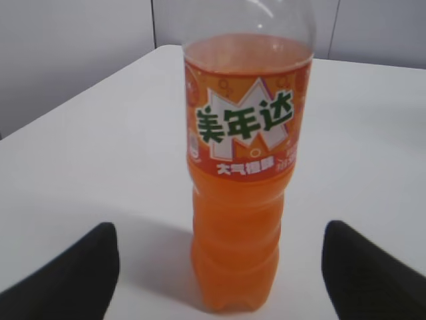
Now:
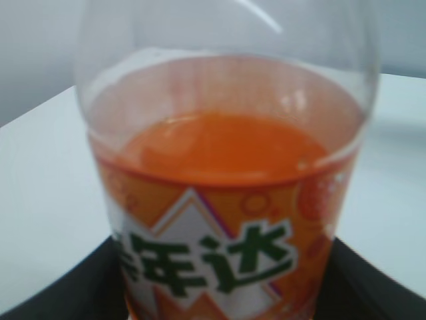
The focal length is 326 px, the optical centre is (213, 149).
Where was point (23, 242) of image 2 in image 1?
[93, 180]
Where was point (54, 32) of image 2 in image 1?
[90, 34]
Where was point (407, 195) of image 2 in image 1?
[376, 151]
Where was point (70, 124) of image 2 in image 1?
[111, 106]
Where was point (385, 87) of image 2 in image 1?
[370, 76]
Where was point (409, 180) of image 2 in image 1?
[379, 142]
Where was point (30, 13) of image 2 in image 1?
[72, 18]
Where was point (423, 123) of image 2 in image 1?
[398, 103]
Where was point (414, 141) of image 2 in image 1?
[388, 115]
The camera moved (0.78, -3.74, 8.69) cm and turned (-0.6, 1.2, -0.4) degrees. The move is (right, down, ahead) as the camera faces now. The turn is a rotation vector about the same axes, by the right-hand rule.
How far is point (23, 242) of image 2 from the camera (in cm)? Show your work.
Same point in image 1: (93, 180)
Lens distortion: small
With the camera's turn undone = (93, 180) rotated by (0.6, -1.2, 0.4) degrees = (85, 176)
Shift in y = 176 - 242 = -66 px
Pixels from centre = 176 - 149 = 27 px
Depth = (focal length × move down - pixels from centre × move ahead) / shift = (326 × (-3.74) - 27 × 8.69) / (-66) = (-1219.24 - 234.63) / (-66) = -1453.87 / (-66) = 22.0 cm
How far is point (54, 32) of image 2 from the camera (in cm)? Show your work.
Same point in image 1: (90, 34)
Lens distortion: small
With the camera's turn undone = (90, 34) rotated by (0.6, -1.2, 0.4) degrees = (82, 28)
Shift in x = 82 - 54 = 28 px
Pixels from centre = 82 - 213 = -131 px
Depth = (focal length × move right - pixels from centre × move ahead) / shift = (326 × 0.78 - (-131) × 8.69) / 28 = (254.28 - (-1138.39)) / 28 = 1392.67 / 28 = 49.7 cm
